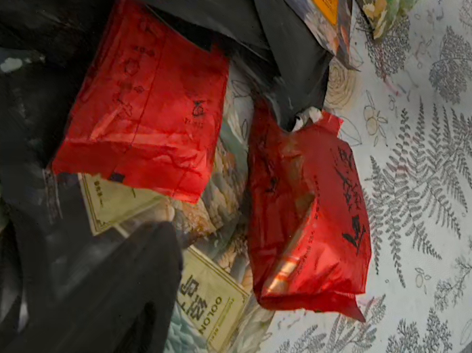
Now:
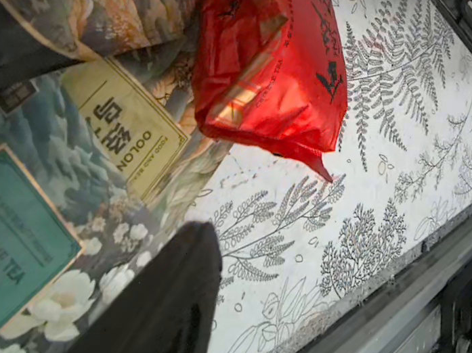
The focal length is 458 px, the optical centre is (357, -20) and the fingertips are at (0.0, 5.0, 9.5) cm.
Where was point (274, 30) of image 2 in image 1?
[306, 207]
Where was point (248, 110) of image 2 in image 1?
[292, 278]
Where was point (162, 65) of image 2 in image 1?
[225, 239]
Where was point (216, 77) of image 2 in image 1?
[266, 249]
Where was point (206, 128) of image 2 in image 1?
[262, 300]
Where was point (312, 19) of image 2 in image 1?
[335, 183]
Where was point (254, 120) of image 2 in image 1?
[298, 284]
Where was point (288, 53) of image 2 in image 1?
[318, 223]
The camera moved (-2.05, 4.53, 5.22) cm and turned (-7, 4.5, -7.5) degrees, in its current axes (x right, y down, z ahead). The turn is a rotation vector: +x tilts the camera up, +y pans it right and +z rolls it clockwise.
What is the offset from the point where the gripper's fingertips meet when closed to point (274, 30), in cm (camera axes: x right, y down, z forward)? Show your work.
Same point in image 1: (306, 207)
Lens distortion: small, but non-square pixels can throw off triangulation
Depth ≈ 14.9 cm
Right of the camera = (x − centre x) × depth ÷ focal length = (274 − 357) × 14.9 ÷ 458 = -2.7 cm
Down from the camera = (y − centre y) × depth ÷ focal length = (30 − (-20)) × 14.9 ÷ 458 = 1.6 cm
From the fingertips = (right, down, depth) − fingertips = (-2.7, 1.6, 14.9) − (0.0, 5.0, 9.5) = (-2.7, -3.4, 5.4) cm
Between the fingers? no
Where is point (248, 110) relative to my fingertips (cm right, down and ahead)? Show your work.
Same point in image 1: (292, 278)
Lens distortion: small, but non-square pixels can throw off triangulation
Depth ≈ 14.0 cm
Right of the camera ≈ -3.3 cm
Down from the camera ≈ 3.7 cm
From the fingertips = (right, down, depth) − fingertips = (-3.3, 3.7, 14.0) − (0.0, 5.0, 9.5) = (-3.3, -1.3, 4.5) cm
Between the fingers? no
